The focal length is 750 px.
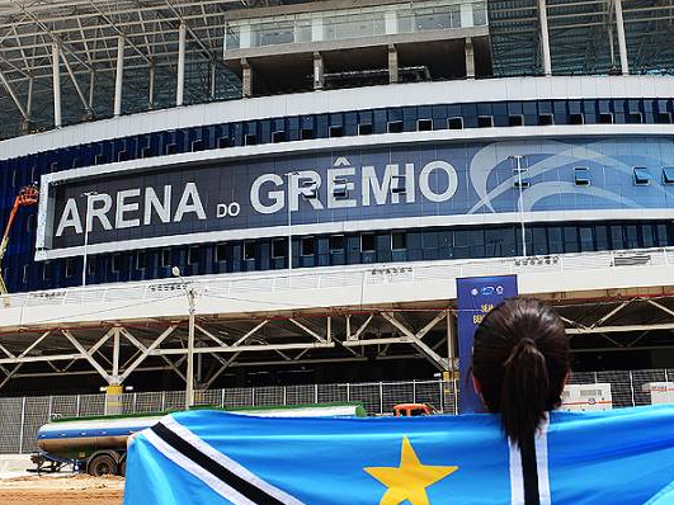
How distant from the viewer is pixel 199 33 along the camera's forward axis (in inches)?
2341

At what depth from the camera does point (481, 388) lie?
233 centimetres

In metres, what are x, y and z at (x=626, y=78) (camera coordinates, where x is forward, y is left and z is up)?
(48.05, -18.95, 11.45)

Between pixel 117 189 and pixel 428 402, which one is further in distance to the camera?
pixel 117 189

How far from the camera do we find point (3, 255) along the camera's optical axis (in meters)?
57.9

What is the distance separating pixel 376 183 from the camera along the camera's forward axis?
48.2m

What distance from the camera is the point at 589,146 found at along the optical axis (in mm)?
46831

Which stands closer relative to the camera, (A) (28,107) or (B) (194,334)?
(B) (194,334)

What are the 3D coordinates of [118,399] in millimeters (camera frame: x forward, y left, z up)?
(33389, 9366, -6368)

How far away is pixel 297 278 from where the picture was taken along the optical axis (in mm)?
36635

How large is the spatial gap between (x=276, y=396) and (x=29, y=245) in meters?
32.8

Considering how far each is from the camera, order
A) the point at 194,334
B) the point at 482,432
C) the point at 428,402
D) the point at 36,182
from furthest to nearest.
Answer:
1. the point at 36,182
2. the point at 194,334
3. the point at 428,402
4. the point at 482,432

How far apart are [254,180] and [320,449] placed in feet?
159

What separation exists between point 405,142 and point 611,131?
13093mm

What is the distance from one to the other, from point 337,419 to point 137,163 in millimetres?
52940

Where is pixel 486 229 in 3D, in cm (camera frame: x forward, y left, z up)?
(4639, -939, 147)

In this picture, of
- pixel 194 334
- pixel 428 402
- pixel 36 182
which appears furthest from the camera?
pixel 36 182

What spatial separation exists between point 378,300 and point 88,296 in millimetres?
15161

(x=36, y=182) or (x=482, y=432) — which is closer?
(x=482, y=432)

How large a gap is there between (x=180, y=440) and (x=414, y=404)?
25081mm

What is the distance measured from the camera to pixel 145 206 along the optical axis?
5271 centimetres

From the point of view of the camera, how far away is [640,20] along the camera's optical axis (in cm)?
5514

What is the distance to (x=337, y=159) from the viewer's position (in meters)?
49.3
